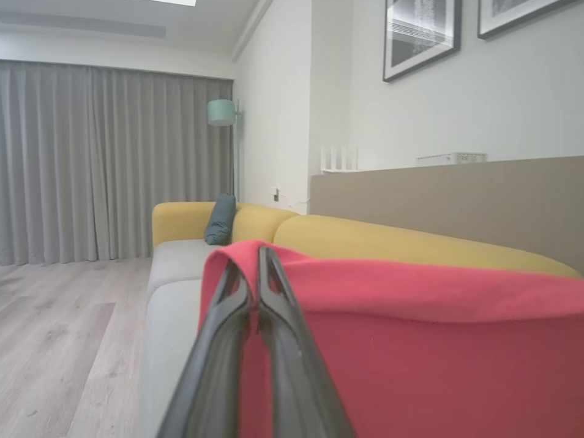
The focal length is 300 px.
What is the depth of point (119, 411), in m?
1.08
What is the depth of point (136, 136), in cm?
337.2
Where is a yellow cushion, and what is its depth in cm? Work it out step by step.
Pixel: (329, 237)
Edges: (276, 231), (571, 268)
Apparent size = sqrt((571 - 276)**2 + (268 - 231)**2) = 297 px
Physical size ~ 106.5 cm
Distance from the camera = focal length * physical size / apparent size = 300 * 106.5 / 297 = 107.6 cm
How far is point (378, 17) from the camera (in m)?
1.59
